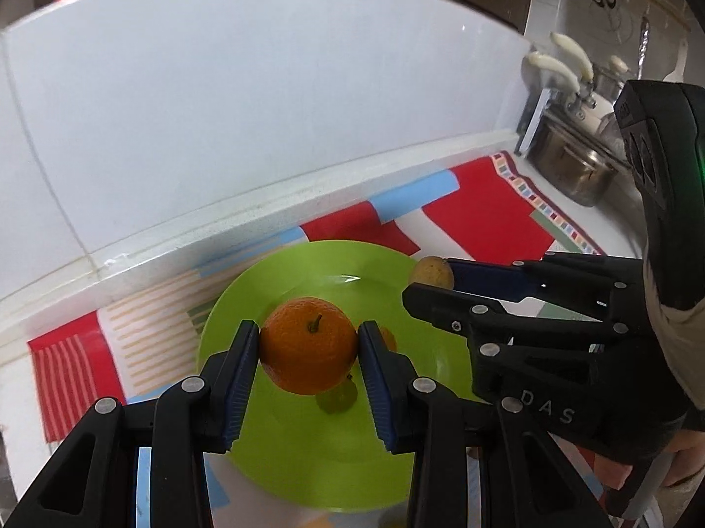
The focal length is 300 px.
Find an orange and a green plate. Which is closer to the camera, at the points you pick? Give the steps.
Orange: pixel (307, 338), depth ≈ 10.2 cm
Green plate: pixel (312, 458), depth ≈ 15.9 cm
Compare the depths: 10.2 < 15.9
Answer: orange
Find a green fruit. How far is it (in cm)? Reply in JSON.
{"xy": [337, 400], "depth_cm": 17.7}
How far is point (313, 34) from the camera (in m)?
0.178
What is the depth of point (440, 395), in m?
0.070
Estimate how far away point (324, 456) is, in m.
0.161
